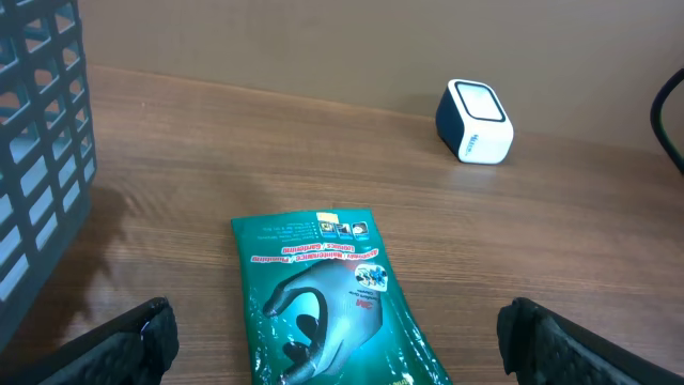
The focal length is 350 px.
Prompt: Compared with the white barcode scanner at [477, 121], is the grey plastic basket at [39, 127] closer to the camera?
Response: Yes

